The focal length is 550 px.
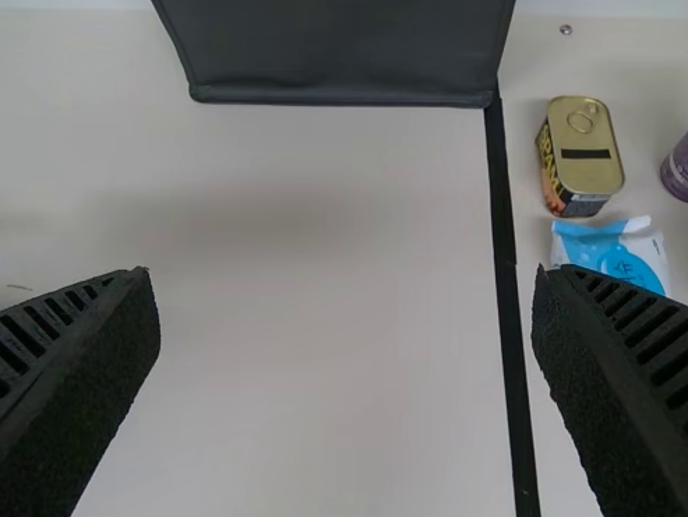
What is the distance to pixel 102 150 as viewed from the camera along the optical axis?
1.745ft

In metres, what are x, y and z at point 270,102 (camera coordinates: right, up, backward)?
(-0.072, 0.152, -0.538)

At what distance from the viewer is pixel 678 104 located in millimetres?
522

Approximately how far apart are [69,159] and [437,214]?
348mm

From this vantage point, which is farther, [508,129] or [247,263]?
[508,129]

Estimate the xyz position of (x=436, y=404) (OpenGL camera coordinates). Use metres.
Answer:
(0.071, -0.113, -0.422)

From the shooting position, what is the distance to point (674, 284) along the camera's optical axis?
0.45m

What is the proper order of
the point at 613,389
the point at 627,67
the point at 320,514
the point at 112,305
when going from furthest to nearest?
the point at 627,67, the point at 320,514, the point at 112,305, the point at 613,389

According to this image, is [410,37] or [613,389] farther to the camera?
[410,37]

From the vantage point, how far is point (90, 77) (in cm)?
56.8

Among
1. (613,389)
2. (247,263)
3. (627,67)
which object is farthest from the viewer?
(627,67)

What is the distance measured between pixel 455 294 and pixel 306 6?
26.4 cm

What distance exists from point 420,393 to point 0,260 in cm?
37.5

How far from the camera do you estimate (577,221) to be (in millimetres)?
473

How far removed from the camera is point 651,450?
0.07 meters

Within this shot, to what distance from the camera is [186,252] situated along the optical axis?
484 mm

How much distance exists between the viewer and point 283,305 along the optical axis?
46.0 cm

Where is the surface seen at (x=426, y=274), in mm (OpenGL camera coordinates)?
(70, -14, -464)

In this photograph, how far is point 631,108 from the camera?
1.716 ft

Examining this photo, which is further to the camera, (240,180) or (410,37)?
(240,180)

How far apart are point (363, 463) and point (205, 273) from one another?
0.20 m

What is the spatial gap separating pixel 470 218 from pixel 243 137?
22.8 cm

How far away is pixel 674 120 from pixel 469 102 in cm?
20.6
